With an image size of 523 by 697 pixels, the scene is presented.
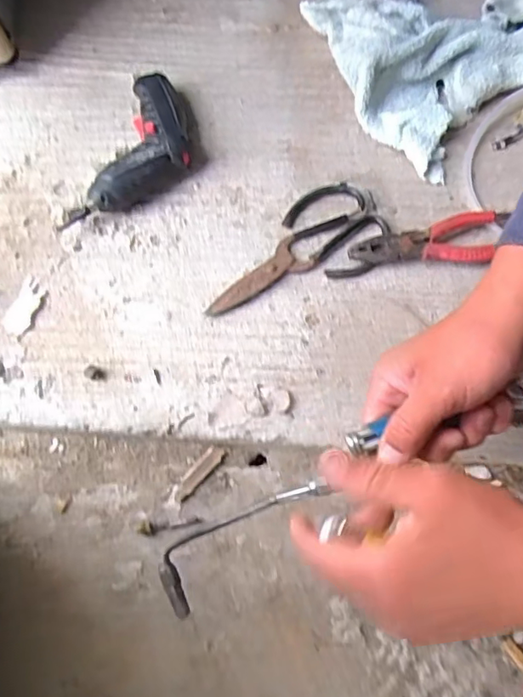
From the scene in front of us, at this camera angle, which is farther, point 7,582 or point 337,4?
point 337,4

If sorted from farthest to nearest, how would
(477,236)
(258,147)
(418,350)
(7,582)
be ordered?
(258,147)
(477,236)
(7,582)
(418,350)

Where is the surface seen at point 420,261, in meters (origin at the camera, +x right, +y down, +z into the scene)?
(0.162, -0.089, 0.548)

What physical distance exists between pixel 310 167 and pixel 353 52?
0.462 feet

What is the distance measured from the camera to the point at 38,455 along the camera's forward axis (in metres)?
0.538

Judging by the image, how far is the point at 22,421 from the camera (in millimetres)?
530

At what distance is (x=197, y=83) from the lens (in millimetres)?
655

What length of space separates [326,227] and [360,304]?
93 millimetres

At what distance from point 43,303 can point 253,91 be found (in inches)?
13.54

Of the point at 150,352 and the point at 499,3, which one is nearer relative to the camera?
the point at 150,352

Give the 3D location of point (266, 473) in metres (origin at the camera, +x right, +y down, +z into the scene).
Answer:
(0.006, 0.117, 0.520)

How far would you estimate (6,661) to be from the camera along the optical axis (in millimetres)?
477

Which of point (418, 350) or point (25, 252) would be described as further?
point (25, 252)

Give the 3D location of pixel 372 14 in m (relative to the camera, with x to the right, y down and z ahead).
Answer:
(0.125, -0.376, 0.605)

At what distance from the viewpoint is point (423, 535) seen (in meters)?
0.278

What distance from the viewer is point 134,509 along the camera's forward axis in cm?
51.5

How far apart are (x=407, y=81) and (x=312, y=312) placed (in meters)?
0.295

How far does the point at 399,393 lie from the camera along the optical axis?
36.9 centimetres

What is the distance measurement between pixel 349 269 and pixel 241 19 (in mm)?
366

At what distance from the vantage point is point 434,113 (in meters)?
0.586

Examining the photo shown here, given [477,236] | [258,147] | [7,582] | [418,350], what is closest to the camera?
[418,350]

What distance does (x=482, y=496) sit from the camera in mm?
284

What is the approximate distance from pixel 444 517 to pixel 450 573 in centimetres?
2.7
